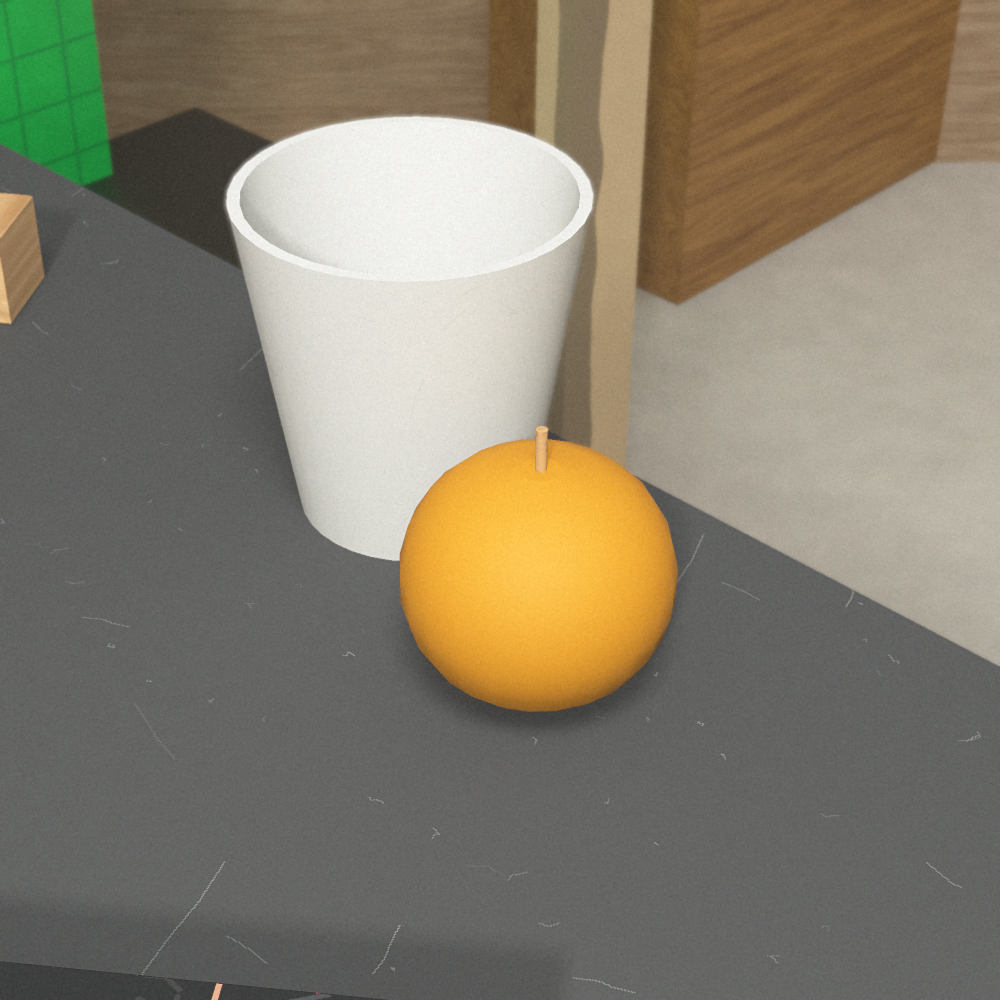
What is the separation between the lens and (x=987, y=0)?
8.410ft

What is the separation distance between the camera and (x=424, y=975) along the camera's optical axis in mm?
357

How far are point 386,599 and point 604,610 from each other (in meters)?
0.08

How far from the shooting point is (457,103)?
2587 millimetres

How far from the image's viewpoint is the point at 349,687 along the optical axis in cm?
42.4

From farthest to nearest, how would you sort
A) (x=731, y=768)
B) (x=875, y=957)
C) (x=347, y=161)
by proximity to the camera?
(x=347, y=161) > (x=731, y=768) > (x=875, y=957)

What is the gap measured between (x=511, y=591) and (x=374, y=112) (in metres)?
2.28

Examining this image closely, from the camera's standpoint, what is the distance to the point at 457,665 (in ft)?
1.30

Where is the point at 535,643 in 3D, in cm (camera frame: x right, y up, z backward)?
(0.7, -2.9, -38.5)

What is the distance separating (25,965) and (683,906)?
0.421ft

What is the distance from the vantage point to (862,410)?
2165 mm

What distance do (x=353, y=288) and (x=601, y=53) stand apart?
4.236 ft

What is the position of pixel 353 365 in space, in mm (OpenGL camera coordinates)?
(-33, 30, -421)

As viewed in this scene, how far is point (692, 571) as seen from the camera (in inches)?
18.13

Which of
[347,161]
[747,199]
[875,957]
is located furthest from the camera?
[747,199]

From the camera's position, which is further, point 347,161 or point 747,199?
point 747,199

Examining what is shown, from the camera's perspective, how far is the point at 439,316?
41.0 cm

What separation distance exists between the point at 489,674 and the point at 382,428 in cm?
7.1

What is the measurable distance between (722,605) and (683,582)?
12 millimetres

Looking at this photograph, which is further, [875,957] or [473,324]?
[473,324]

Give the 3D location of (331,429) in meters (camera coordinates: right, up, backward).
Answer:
(-0.039, 0.016, -0.439)

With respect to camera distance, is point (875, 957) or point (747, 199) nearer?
point (875, 957)

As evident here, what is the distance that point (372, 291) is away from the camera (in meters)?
0.41
